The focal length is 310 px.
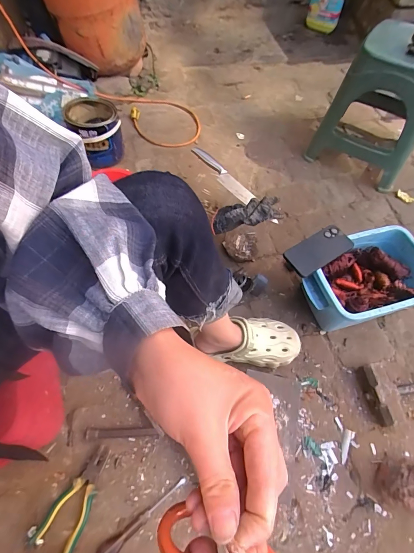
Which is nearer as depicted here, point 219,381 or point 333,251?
point 219,381

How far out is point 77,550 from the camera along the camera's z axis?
0.571 metres

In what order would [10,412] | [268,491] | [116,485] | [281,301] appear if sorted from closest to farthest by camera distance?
[268,491]
[10,412]
[116,485]
[281,301]

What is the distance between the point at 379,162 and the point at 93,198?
91.8 cm

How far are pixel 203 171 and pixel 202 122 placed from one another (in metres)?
0.443

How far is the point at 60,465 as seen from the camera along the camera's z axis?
63.3cm

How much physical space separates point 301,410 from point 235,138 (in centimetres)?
89.4

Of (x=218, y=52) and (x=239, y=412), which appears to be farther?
(x=218, y=52)

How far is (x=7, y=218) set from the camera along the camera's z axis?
0.230 m

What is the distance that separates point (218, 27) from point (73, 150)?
5.176 feet

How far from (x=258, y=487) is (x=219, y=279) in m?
0.344

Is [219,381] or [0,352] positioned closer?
[219,381]

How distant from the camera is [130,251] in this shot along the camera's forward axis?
0.867 feet

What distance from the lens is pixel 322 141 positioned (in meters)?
0.973

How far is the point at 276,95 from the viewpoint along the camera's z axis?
3.988 feet

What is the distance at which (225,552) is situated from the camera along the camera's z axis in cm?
16.5

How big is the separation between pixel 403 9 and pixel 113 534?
1747 millimetres

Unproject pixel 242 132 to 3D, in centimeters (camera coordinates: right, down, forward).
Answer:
(12.6, -51.7, 111.3)

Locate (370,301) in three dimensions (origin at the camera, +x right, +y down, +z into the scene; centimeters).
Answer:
(35.6, 5.4, 67.7)

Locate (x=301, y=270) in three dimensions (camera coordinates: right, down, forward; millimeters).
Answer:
(207, -14, 682)

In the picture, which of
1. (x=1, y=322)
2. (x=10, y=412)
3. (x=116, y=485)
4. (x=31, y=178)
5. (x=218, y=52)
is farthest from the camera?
(x=218, y=52)

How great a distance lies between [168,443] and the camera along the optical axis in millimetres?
657

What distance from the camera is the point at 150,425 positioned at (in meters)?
0.660
